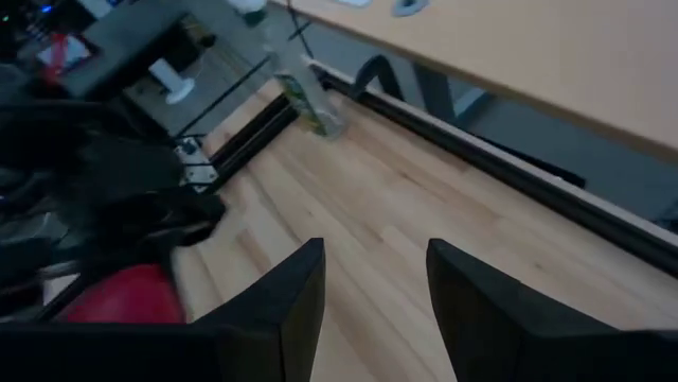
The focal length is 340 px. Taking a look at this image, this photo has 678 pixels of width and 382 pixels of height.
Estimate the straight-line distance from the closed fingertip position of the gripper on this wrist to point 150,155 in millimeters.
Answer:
243

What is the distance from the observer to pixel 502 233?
1.337ft

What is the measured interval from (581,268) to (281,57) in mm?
463

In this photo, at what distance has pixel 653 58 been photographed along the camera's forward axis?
40.9 centimetres

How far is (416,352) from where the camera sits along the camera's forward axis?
37.6 cm

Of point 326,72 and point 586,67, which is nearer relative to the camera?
point 586,67

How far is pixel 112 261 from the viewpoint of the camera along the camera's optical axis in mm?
264

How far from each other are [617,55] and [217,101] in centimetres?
287.0

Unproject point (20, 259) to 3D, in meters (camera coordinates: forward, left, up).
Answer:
(0.226, 0.213, -0.044)

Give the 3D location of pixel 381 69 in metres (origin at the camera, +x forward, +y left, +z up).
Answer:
(0.633, -0.076, 0.227)

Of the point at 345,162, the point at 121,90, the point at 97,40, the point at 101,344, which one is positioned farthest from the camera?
the point at 97,40

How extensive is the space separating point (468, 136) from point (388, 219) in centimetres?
17.1

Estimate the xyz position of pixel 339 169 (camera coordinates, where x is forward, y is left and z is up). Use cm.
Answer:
(57.7, 0.2, 3.9)

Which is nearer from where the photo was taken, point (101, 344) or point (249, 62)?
point (101, 344)

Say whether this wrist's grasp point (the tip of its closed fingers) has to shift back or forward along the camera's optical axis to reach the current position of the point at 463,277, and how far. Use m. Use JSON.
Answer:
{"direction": "back", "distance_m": 0.031}

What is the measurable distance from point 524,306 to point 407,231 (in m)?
0.40

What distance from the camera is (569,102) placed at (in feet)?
1.39

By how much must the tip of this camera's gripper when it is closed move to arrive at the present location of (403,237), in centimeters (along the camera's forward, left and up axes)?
(35.1, -7.3, -4.1)

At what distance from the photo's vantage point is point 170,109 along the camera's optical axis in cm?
318.2

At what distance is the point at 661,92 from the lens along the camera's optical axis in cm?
38.2

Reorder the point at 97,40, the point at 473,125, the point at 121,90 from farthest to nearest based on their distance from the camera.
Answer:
the point at 473,125 → the point at 97,40 → the point at 121,90

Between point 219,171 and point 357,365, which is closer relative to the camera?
point 357,365

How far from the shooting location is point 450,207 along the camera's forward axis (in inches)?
17.89

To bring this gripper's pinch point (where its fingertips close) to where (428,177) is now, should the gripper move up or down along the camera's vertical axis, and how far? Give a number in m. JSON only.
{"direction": "up", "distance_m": 0.040}

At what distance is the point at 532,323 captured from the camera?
0.189 ft

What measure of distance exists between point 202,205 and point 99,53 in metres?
1.04

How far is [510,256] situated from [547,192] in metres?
0.09
